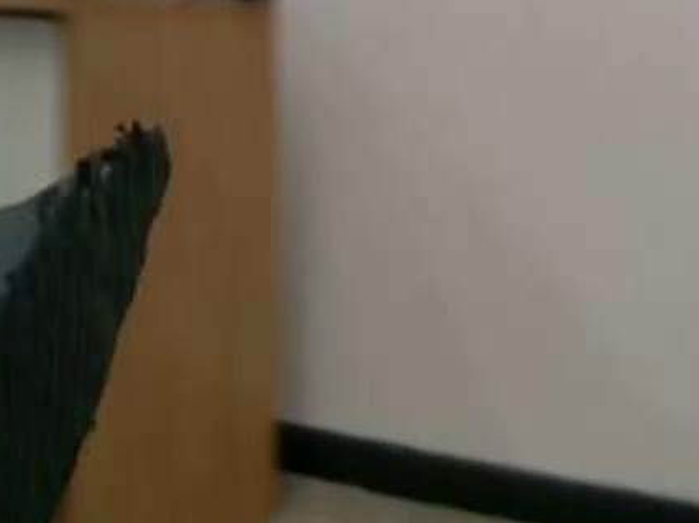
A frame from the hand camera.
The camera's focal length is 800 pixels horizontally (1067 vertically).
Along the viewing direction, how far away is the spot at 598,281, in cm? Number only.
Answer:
85.0
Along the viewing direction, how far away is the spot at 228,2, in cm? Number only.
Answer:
76.4
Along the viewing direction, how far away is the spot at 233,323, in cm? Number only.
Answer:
82.4
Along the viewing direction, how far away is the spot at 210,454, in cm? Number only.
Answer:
79.6
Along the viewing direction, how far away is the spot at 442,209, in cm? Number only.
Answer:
90.4
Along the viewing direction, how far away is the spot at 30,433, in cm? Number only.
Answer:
9.7
